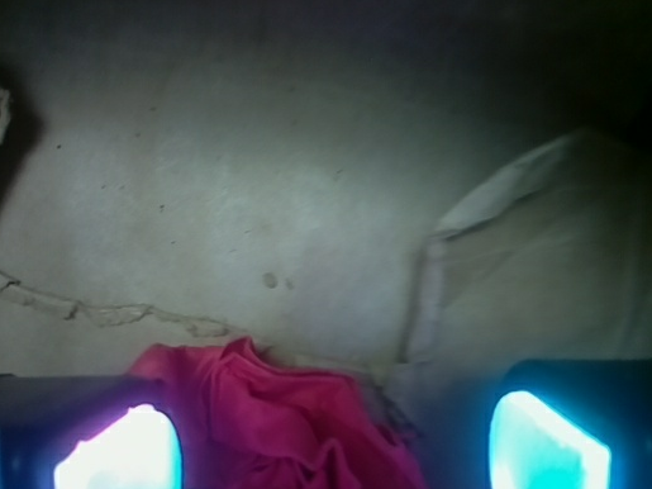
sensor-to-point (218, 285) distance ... 95 millimeters
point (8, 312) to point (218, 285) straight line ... 49 millimeters
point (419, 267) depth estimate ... 98 millimeters
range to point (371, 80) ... 99 millimeters
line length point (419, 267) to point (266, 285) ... 36 millimeters
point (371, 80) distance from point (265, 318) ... 61 millimeters
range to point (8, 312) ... 90 millimeters
